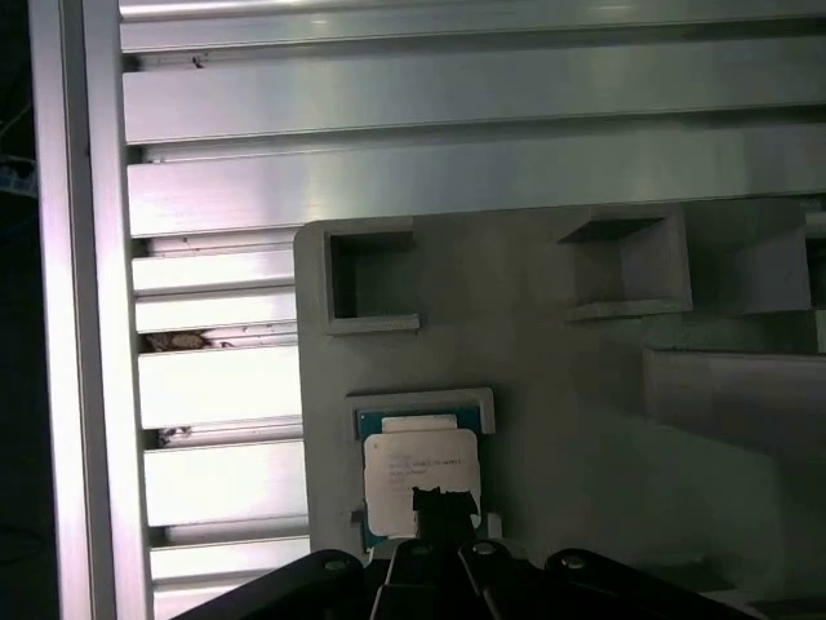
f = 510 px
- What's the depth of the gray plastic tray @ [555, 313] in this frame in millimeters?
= 210
